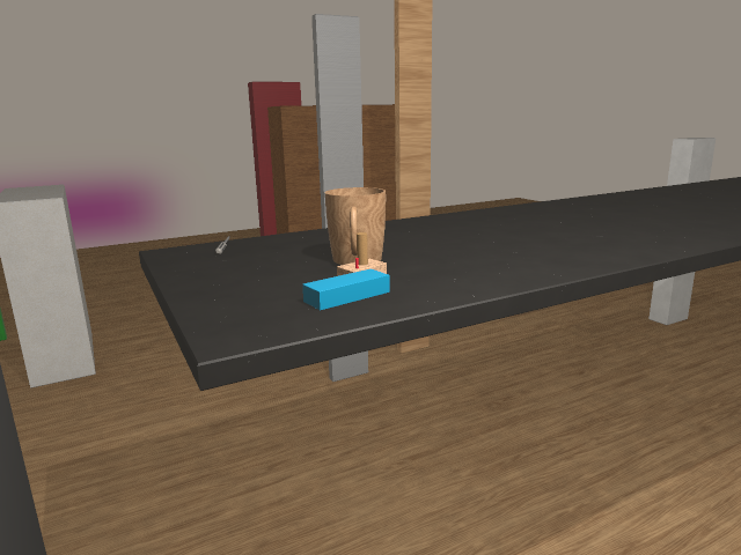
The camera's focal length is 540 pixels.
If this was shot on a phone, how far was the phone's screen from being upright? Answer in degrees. 17 degrees
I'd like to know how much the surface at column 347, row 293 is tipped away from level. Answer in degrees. 90 degrees
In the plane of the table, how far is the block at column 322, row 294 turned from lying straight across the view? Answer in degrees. 37 degrees
